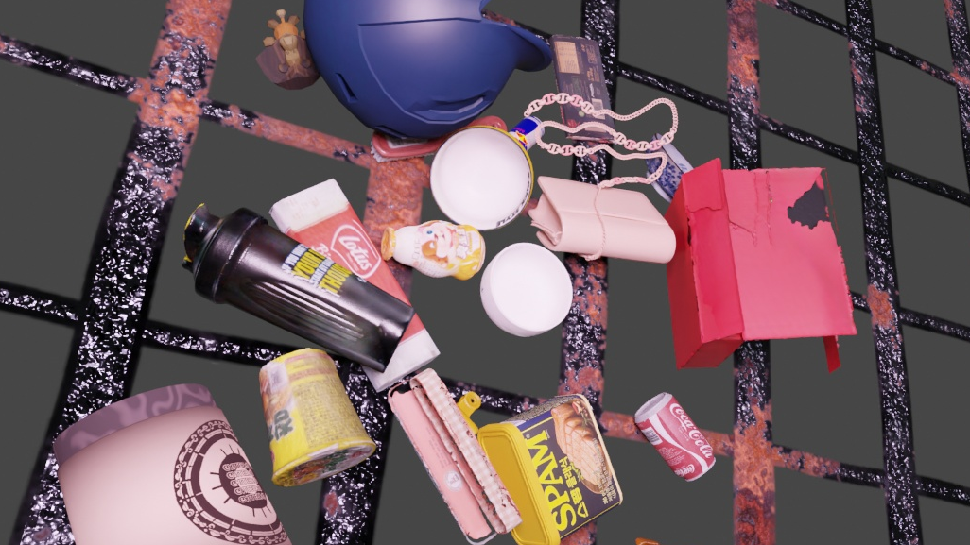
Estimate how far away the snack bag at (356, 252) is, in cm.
91.0
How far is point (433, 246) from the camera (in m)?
0.92
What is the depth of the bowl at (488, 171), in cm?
99.2
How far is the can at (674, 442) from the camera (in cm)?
101.1
